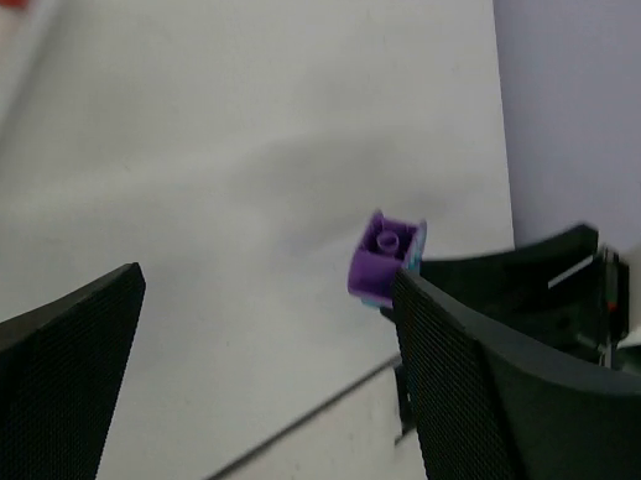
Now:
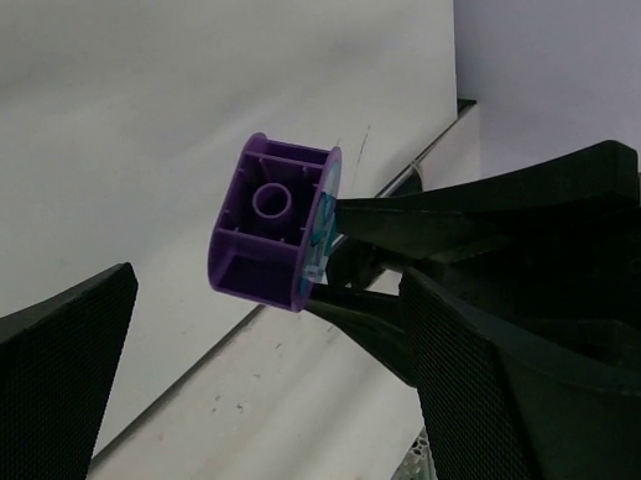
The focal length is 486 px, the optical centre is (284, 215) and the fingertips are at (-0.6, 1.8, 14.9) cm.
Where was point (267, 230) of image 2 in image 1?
[384, 254]
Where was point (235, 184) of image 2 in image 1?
[366, 233]
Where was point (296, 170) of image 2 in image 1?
[402, 228]
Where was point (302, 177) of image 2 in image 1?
[405, 232]
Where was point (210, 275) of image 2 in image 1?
[350, 280]
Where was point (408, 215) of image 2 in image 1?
[467, 265]
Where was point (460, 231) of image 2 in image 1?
[501, 281]
